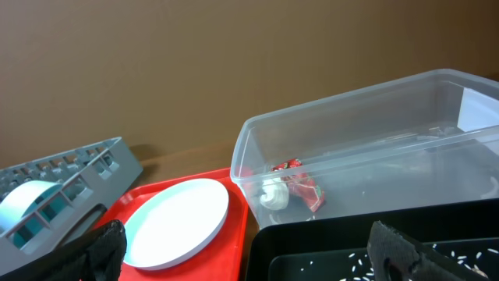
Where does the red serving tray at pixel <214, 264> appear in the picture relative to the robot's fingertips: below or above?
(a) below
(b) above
(a) below
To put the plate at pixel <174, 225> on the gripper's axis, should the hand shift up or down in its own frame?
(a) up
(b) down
(b) down
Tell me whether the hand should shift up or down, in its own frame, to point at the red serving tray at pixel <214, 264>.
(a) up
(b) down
(b) down
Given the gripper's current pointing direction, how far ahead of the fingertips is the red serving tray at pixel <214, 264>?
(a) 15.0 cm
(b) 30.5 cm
(a) 15.0 cm
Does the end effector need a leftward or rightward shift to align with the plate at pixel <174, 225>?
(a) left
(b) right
(a) left
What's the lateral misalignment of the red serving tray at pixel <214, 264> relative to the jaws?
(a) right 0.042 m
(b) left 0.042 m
(b) left 0.042 m
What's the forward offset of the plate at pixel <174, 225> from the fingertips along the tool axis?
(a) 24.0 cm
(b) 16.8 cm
(a) 24.0 cm
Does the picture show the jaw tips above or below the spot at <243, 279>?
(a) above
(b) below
(a) above
